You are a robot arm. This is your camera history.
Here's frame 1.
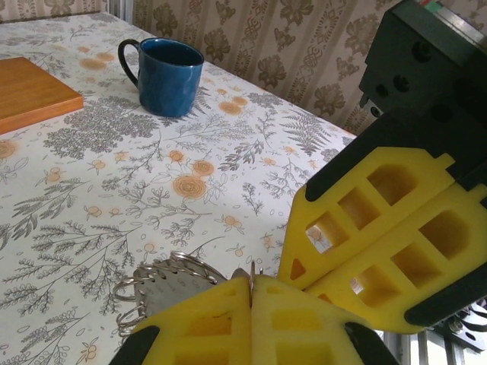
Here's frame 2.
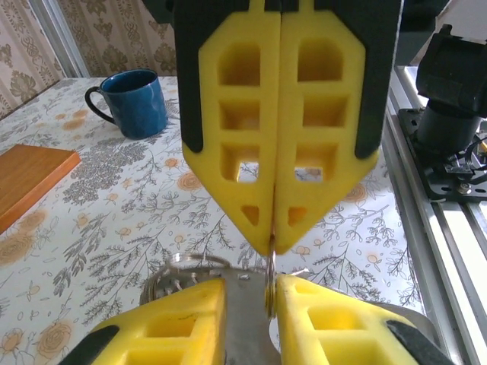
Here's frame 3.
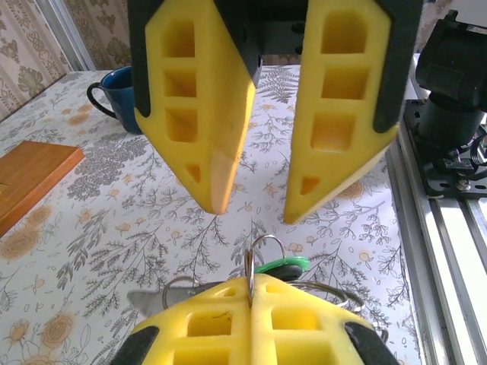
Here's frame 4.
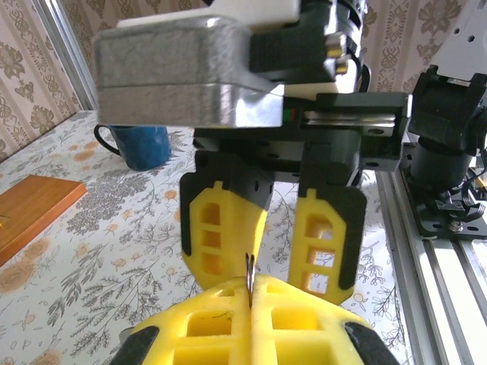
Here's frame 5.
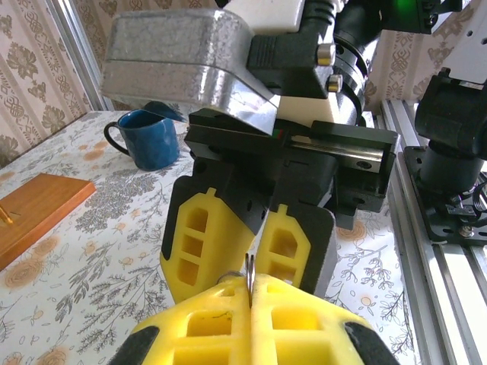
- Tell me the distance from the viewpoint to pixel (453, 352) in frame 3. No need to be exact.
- About 23 cm
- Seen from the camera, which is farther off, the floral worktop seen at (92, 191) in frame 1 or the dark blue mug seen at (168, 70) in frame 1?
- The dark blue mug
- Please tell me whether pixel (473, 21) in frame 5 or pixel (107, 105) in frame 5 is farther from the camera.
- Pixel (107, 105) in frame 5
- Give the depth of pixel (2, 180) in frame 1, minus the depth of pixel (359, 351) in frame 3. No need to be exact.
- 23 cm
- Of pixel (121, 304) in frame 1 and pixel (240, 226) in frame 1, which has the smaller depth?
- Pixel (121, 304) in frame 1
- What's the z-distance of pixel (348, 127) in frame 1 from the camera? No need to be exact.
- About 64 cm
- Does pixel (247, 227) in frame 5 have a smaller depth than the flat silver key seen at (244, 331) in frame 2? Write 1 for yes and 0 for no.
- 1
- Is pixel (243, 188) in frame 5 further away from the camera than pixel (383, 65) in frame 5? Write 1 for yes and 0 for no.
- 0
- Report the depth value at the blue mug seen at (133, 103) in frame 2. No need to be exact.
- About 44 cm
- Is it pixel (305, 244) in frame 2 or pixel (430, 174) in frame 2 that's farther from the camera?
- Pixel (430, 174) in frame 2
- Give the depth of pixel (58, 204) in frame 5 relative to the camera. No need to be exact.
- About 44 cm
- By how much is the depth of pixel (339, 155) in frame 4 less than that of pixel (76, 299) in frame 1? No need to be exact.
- 12 cm
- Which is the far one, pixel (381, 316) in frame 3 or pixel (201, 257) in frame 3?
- Pixel (201, 257) in frame 3
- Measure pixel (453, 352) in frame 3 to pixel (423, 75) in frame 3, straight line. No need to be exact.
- About 27 cm
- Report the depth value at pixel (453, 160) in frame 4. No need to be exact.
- About 34 cm
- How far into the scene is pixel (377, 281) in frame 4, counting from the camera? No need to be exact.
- About 30 cm
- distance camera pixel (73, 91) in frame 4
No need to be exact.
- About 77 cm
